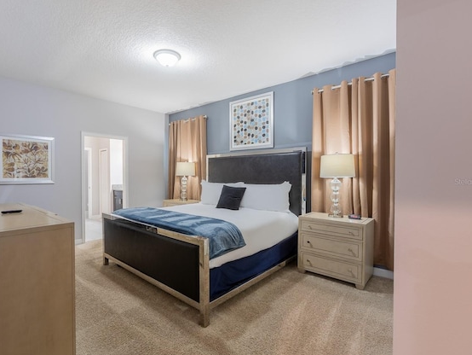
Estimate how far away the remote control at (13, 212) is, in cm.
187.5
